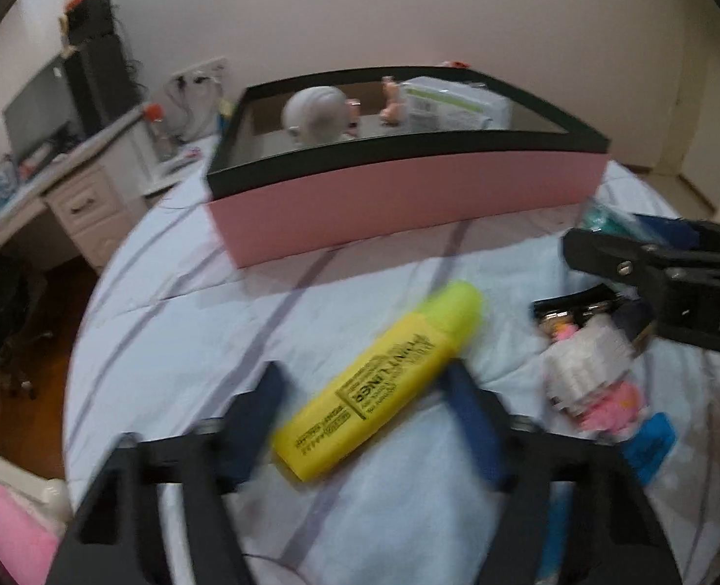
is the yellow highlighter at 380,382 behind the spot at 210,147 depth-wise
(1) Yes
(2) No
Answer: 2
Which of these is closer to the viewer: the spot at 333,117 or the spot at 282,95?
(1) the spot at 282,95
(2) the spot at 333,117
Answer: 2
Work out which of the spot at 255,65 and the spot at 161,425 is closer to the camera.
(1) the spot at 255,65
(2) the spot at 161,425
Answer: 2
depth check: the spot at 390,444 beyond the spot at 405,218?
(1) No
(2) Yes
Answer: 1
what is distance between the spot at 210,147 and the yellow highlighter at 380,382
(1) 78.4 centimeters
(2) 120.6 centimeters
Answer: 2
dist the spot at 333,117 to the spot at 282,95?
(1) 16.3 centimeters
(2) 8.6 centimeters
(3) 4.5 centimeters
Answer: 1
Could you tell me how far apart the spot at 390,444 and the spot at 255,65 really are?
(1) 45.9 centimeters
(2) 26.8 centimeters
(3) 134.5 centimeters
(4) 78.6 centimeters
Answer: 3
